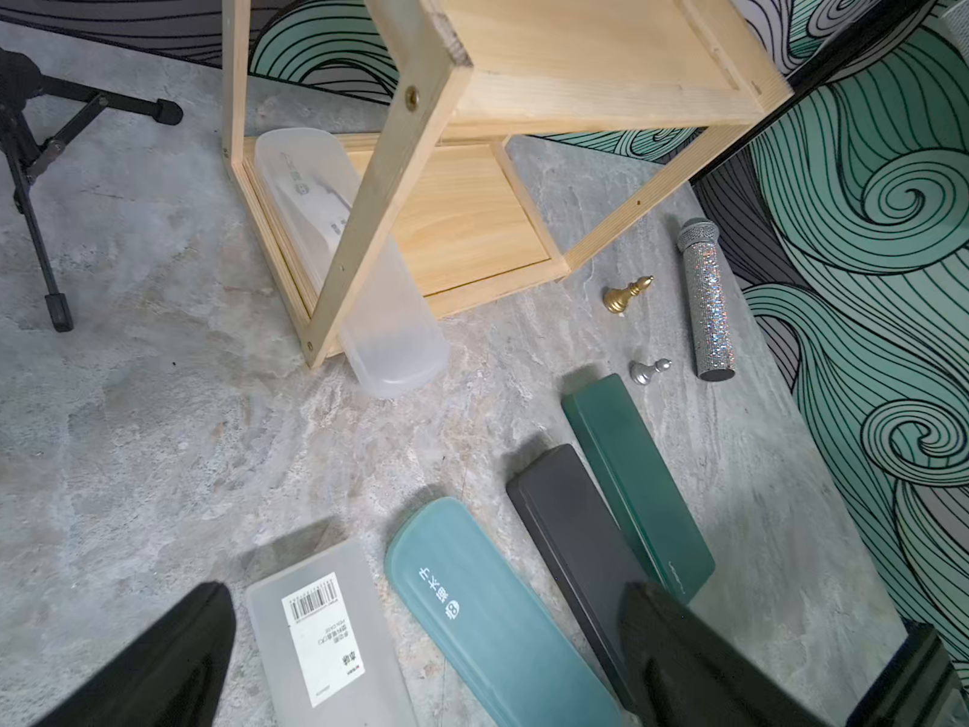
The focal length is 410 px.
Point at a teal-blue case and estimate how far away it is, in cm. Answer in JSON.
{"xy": [484, 617], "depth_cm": 28.4}
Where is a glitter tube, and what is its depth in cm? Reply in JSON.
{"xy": [698, 235], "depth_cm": 57.7}
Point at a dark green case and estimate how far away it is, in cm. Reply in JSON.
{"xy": [650, 511], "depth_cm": 37.5}
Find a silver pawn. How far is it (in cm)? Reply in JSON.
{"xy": [642, 372], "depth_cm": 46.3}
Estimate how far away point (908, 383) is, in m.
0.565
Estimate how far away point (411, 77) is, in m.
0.129
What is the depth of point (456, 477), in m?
0.332
